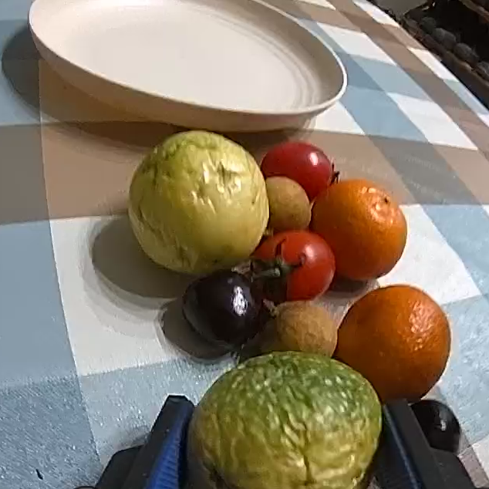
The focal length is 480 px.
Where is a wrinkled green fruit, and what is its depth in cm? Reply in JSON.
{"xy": [283, 436], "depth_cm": 9.6}
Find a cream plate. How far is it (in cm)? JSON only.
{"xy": [172, 49], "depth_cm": 26.3}
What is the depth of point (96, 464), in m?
0.115
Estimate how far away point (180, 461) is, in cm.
10.3
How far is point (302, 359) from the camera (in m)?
0.114
